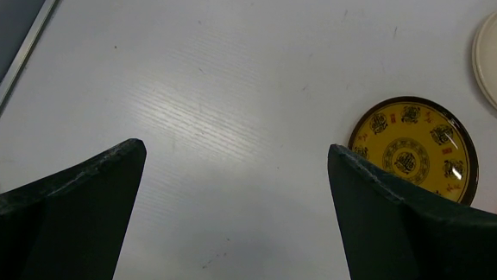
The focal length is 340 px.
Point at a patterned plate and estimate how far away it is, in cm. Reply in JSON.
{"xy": [407, 135], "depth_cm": 37.8}
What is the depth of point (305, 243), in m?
0.355
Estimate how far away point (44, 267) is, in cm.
8.0
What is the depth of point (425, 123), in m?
0.381
